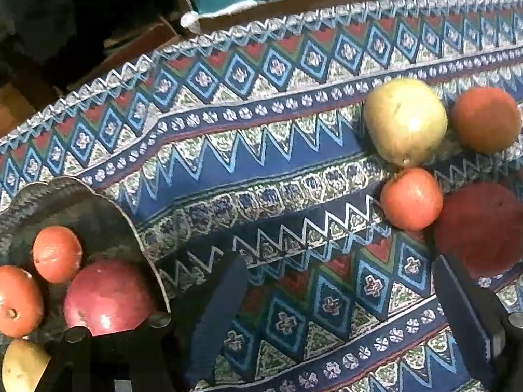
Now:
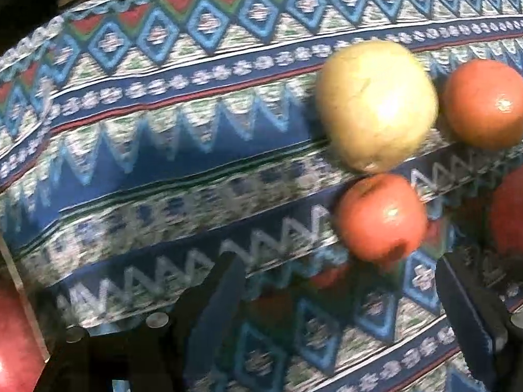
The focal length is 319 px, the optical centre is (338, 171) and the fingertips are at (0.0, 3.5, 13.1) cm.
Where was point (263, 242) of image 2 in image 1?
[333, 220]
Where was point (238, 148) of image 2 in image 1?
[310, 156]
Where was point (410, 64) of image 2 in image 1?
[428, 95]
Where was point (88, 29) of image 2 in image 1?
[182, 67]
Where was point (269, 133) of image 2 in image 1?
[330, 146]
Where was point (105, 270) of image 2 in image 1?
[213, 240]
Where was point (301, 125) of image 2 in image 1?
[352, 141]
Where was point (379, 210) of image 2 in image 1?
[412, 198]
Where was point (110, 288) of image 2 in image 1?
[217, 253]
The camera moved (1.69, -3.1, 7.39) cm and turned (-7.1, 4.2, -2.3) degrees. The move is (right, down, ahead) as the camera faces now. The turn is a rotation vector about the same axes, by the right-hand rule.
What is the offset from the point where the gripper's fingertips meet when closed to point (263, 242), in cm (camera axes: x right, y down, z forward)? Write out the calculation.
Match in image 1: (333, 220)
Lens distortion: small
Corrected for the turn = (333, 220) rotated by (7.1, -4.2, 2.3) degrees = (309, 179)
Shift in y = 179 - 242 = -63 px
Pixels from centre = 179 - 171 = 8 px
Depth = (focal length * move down - pixels from centre * move ahead) / shift = (319 * (-3.1) - 8 * 7.39) / (-63) = (-988.9 - 59.12) / (-63) = -1048.02 / (-63) = 16.6 cm
Right of the camera ≈ -4.0 cm
Down from the camera ≈ 3.9 cm
Offset = (right, down, depth) - fingertips = (-4.0, 3.9, 16.6) - (0.0, 3.5, 13.1) = (-4.0, 0.4, 3.5) cm
Would the fingertips close on that exact spot? no
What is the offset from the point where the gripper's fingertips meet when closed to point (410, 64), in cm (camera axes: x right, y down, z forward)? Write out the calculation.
Match in image 1: (428, 95)
Lens distortion: small
Corrected for the turn = (428, 95) rotated by (7.1, -4.2, 2.3) degrees = (410, 57)
Shift in y = 57 - 64 = -7 px, too small to triangulate
Depth ≈ 15.4 cm
Right of the camera ≈ 3.7 cm
Down from the camera ≈ -5.5 cm
Offset = (right, down, depth) - fingertips = (3.7, -5.5, 15.4) - (0.0, 3.5, 13.1) = (3.7, -9.0, 2.3) cm
Would the fingertips close on that exact spot? no
